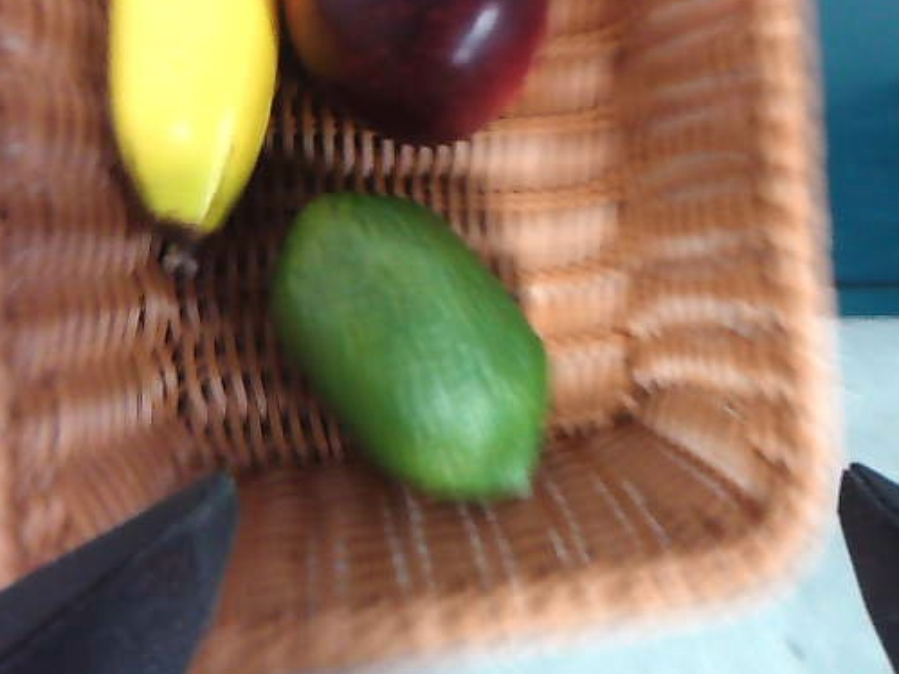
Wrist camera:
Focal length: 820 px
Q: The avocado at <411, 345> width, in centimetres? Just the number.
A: 5.3
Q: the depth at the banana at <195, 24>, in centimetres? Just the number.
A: 19.2
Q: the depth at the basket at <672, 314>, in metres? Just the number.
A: 0.238
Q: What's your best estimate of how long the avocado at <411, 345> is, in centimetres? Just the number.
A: 8.9
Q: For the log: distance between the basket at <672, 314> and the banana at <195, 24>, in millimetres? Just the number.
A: 145
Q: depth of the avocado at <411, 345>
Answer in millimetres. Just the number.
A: 194
